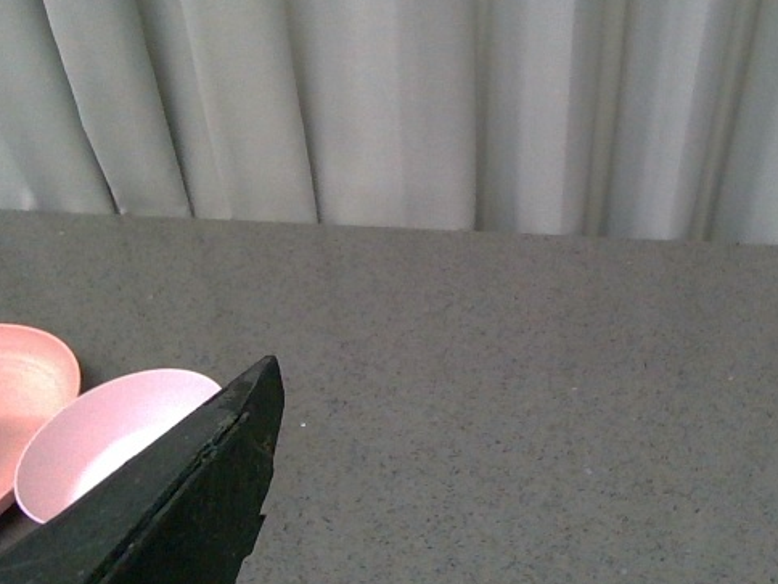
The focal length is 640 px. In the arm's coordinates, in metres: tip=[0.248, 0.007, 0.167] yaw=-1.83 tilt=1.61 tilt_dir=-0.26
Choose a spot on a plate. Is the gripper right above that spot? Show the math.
Plate: pixel (122, 414)
Going straight down, the gripper lands: below the image
Error right in the image ~ -0.256 m
Error up in the image ~ 0.244 m
Image right, in the arm's axes = (cos(yaw), sin(yaw)) = (cos(-1.83), sin(-1.83)) = (-0.256, -0.967)
Image up, in the arm's axes = (-sin(yaw), cos(yaw)) = (0.967, -0.256)
Move = error right * image right + error up * image up = -0.256 * (-0.256, -0.967) + 0.244 * (0.967, -0.256) = (0.301, 0.185) m
Target = tip + move = (0.248, 0.007) + (0.301, 0.185) = (0.549, 0.192) m
Length of the move = sqrt(0.301**2 + 0.185**2) = 0.353 m
Lined up (within 0.02 m)? 0.353 >= 0.02, so no
